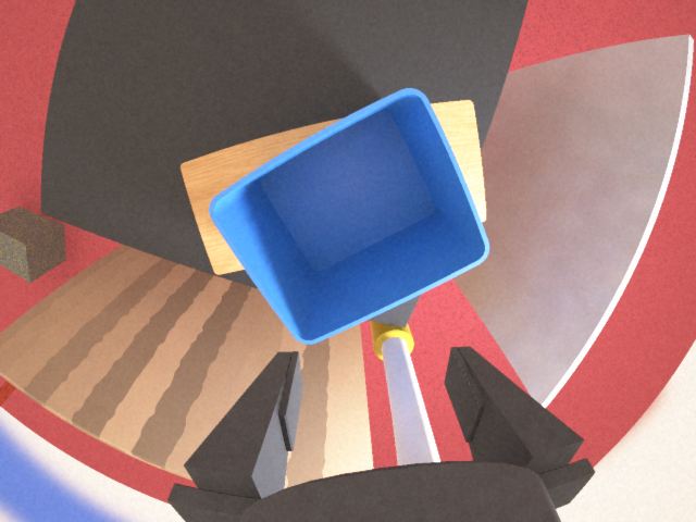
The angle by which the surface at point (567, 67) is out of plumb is 0 degrees.
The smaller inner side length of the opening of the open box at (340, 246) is 21 centimeters.
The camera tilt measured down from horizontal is 68 degrees.
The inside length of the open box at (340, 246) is 26 centimeters.
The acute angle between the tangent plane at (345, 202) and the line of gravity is 90 degrees.
